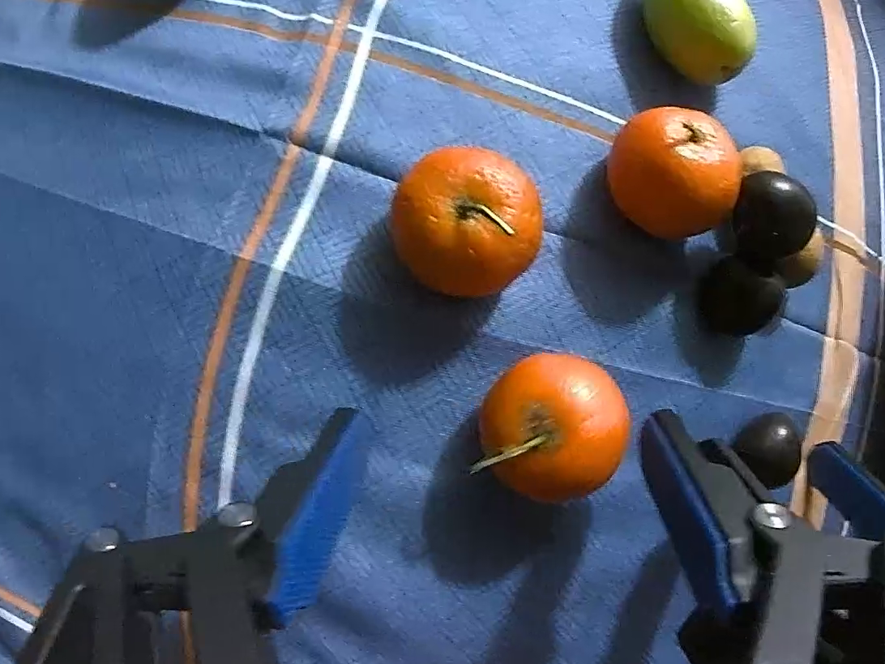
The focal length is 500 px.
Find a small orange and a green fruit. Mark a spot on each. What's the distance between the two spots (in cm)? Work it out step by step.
Small orange: pixel (465, 208), depth ≈ 10.8 cm
Green fruit: pixel (699, 18), depth ≈ 13.6 cm
Gap in the image plane ≈ 10.1 cm
Depth gap = 13.6 - 10.8 = 2.8 cm
Distance = √(gap in the image plane² + depth gap²) = √(10.1² + 2.8²) = 10.5 cm
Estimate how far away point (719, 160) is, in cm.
12.3
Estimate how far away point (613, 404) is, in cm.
11.2
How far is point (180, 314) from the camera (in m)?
0.112
